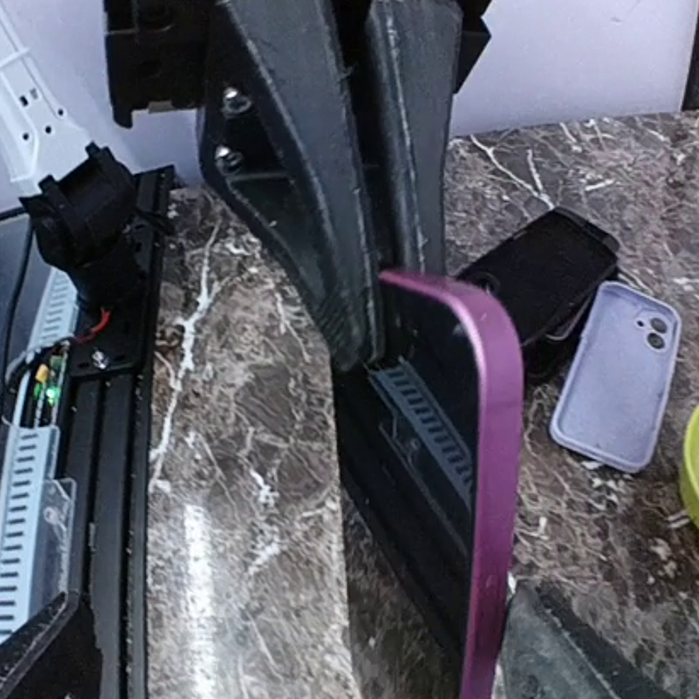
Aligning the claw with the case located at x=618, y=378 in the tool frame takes 23.0 cm right and 10.9 cm down.
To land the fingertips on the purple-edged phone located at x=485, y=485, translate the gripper 2.7 cm right, 3.1 cm up and 0.2 cm forward.
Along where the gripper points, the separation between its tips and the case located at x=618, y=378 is 26.9 cm.
